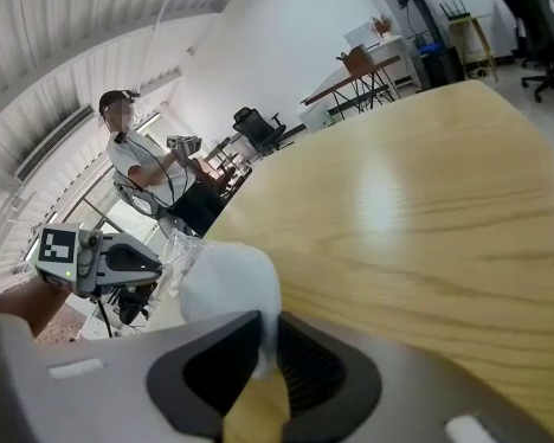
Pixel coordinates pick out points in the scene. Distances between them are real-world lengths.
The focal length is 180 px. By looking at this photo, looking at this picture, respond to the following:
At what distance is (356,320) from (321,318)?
30 millimetres

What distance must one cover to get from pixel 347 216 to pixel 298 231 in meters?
0.064

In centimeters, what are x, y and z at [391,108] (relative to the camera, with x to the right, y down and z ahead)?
(22.5, -22.2, 28.6)

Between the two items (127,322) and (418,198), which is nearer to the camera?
(418,198)

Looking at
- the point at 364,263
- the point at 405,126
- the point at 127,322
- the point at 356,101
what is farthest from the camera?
the point at 356,101

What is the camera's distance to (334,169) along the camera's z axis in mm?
270

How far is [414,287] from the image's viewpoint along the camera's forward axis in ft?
0.336

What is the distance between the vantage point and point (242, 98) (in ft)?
11.194

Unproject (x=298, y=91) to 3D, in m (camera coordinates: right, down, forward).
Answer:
(0.409, -2.362, 2.853)

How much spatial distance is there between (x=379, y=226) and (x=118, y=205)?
5.947 metres

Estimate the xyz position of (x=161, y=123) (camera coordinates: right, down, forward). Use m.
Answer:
(-3.470, -2.982, 4.464)

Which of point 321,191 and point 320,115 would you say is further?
point 320,115

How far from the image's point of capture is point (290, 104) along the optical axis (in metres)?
3.115

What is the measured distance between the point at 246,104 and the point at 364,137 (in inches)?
160.98

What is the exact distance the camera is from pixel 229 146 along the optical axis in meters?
4.404

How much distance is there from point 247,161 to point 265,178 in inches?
171.33

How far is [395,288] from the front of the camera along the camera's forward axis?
111 mm

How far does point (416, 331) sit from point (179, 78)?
18.405 ft

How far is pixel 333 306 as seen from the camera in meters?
0.133

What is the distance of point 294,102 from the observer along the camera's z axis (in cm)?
305.1

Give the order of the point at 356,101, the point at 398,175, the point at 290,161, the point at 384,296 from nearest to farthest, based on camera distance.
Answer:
the point at 384,296 < the point at 398,175 < the point at 290,161 < the point at 356,101

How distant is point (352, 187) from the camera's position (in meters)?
0.215

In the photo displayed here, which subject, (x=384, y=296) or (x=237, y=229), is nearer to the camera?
(x=384, y=296)
